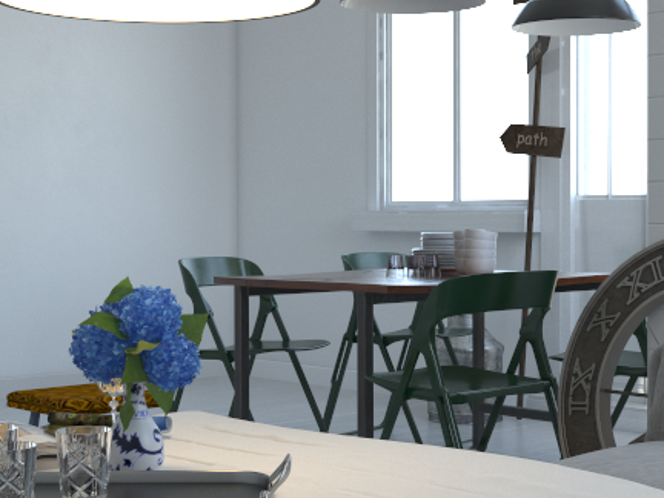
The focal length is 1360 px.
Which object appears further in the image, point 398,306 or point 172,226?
point 172,226

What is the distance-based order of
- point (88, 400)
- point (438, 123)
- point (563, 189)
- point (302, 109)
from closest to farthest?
point (88, 400)
point (563, 189)
point (438, 123)
point (302, 109)

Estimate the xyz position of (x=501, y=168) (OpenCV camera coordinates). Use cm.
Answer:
(105, -50, 844)

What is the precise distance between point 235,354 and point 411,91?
11.7 feet

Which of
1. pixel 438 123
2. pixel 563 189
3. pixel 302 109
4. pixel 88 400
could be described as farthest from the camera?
pixel 302 109

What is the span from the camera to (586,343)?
4.90 metres

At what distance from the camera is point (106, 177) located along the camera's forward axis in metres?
9.47

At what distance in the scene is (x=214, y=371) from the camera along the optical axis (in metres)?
10.1

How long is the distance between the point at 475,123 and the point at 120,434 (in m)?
6.38

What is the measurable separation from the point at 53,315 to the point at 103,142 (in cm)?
125

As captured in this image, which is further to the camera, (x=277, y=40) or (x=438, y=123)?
(x=277, y=40)

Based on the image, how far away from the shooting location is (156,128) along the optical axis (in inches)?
384

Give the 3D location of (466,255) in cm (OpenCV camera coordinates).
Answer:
(58, 3, 584)

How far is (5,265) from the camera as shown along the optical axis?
8949 millimetres

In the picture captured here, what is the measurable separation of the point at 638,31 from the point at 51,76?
391cm

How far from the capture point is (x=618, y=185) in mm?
7798

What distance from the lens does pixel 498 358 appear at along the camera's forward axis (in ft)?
25.7

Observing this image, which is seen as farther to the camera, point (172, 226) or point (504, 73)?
point (172, 226)

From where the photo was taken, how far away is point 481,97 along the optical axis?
8.54 meters

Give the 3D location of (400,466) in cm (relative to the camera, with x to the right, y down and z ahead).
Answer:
(13, 41, 260)

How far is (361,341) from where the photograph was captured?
5.32m

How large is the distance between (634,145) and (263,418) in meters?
2.66

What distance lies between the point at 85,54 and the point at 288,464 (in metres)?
7.53
